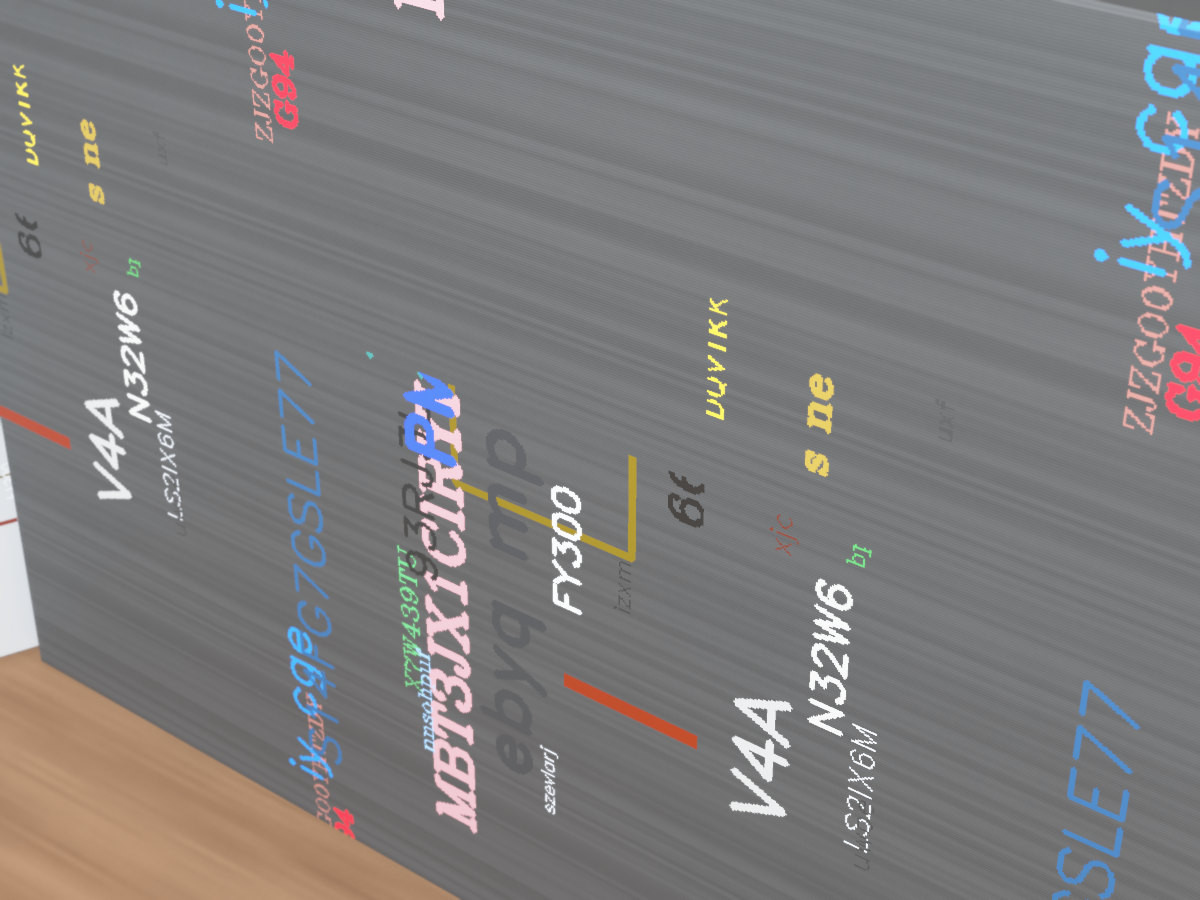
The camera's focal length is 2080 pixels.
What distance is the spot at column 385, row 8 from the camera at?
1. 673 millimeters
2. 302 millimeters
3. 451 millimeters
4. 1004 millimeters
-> 2. 302 millimeters
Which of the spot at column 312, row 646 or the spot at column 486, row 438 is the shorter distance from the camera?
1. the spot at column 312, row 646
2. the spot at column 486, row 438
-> 2. the spot at column 486, row 438
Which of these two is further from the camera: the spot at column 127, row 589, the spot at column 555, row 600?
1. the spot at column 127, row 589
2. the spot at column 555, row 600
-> 1. the spot at column 127, row 589
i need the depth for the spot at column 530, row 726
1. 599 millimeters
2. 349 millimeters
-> 2. 349 millimeters
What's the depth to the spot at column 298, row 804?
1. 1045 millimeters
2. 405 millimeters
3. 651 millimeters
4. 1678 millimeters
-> 2. 405 millimeters
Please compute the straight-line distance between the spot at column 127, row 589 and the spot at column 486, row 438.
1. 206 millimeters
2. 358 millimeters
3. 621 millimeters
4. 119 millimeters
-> 4. 119 millimeters
